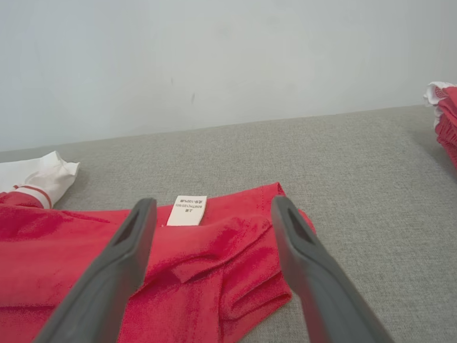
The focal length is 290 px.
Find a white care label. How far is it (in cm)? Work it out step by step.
Pixel: (187, 212)
Edge pixels: (171, 210), (204, 211)
Span in pixels = √((204 - 171)² + (211 - 210)²) = 33 px
Physical span ≈ 2.6 cm
Distance = focal length × physical span / span in pixels = 290 × 2.6 / 33 = 22.8 cm
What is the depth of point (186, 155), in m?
0.330
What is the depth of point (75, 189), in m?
0.301
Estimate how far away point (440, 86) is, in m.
0.241
